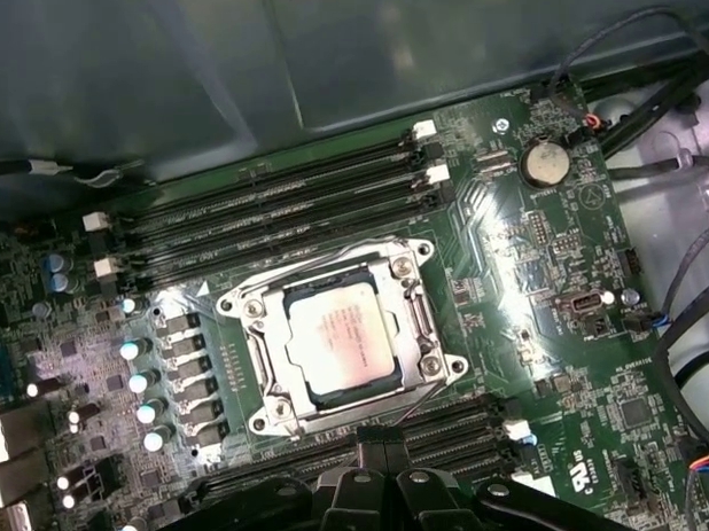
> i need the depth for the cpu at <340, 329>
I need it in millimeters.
201 mm
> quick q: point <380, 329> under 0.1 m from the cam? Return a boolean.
false
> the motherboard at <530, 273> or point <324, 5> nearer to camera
point <324, 5>
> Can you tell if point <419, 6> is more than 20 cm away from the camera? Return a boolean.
false
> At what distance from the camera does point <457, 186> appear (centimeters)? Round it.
21 cm
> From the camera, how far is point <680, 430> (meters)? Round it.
0.21 m
